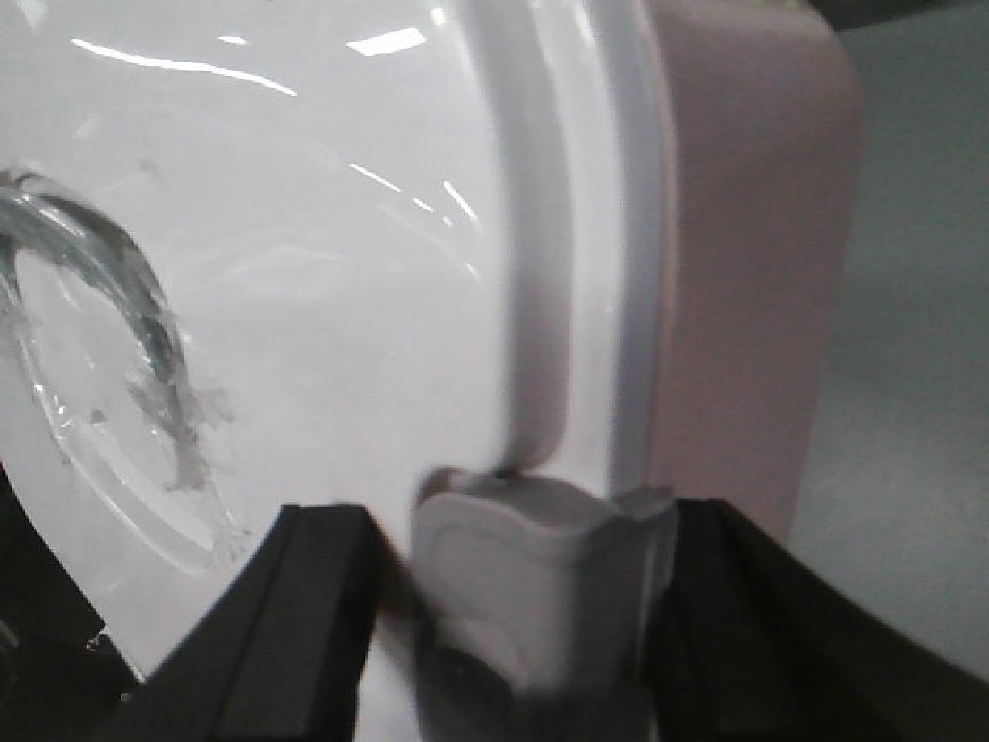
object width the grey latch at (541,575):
3.1 centimetres.
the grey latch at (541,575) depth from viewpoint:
8.4 centimetres.
